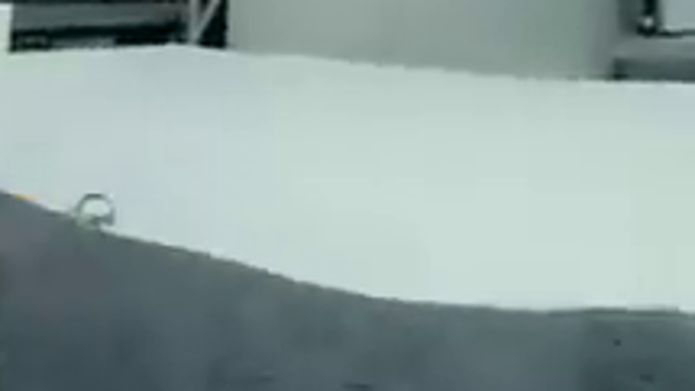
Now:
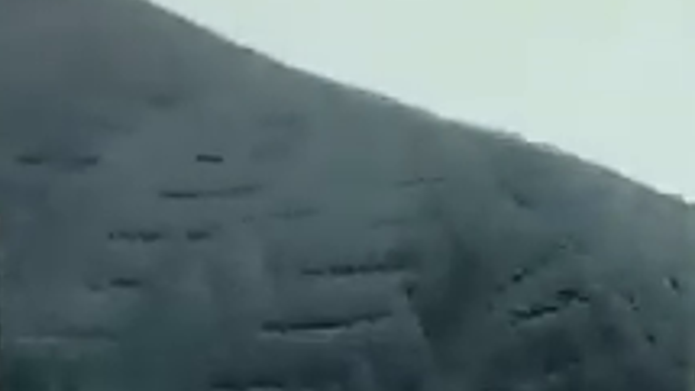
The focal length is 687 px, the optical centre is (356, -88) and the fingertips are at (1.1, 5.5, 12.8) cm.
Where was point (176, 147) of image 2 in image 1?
[291, 356]
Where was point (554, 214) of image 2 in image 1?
[641, 347]
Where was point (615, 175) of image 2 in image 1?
[677, 314]
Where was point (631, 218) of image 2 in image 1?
out of view
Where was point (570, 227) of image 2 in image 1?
[653, 354]
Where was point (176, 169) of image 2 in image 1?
[290, 368]
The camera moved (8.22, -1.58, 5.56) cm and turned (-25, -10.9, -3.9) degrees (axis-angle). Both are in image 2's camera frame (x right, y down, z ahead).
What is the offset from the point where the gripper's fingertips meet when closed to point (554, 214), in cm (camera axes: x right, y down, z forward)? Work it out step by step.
Same point in image 1: (641, 347)
Lens distortion: too large to triangulate
Depth by eye: about 17.7 cm
Right of the camera: about 5.7 cm
Down from the camera: about 8.6 cm
From the fingertips = (right, down, depth) - fingertips = (5.7, 8.6, 17.7) - (1.1, 5.5, 12.8) = (4.6, 3.1, 4.9) cm
If I closed now, would that point be between the fingertips? no
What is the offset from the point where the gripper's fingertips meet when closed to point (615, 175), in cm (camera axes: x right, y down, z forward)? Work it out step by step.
Same point in image 1: (677, 314)
Lens distortion: too large to triangulate
Depth by eye: about 19.2 cm
Right of the camera: about 8.1 cm
Down from the camera: about 8.2 cm
From the fingertips = (right, down, depth) - fingertips = (8.1, 8.2, 19.2) - (1.1, 5.5, 12.8) = (7.0, 2.7, 6.4) cm
If I closed now, would that point be between the fingertips? no
